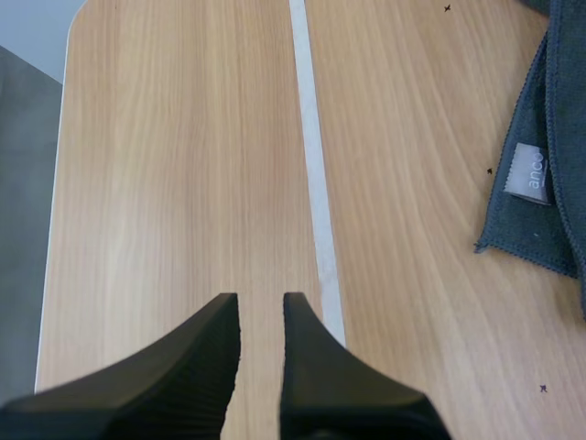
**need width of the small grey label located at (529, 173)
Tell me briefly.**
20 millimeters or so.

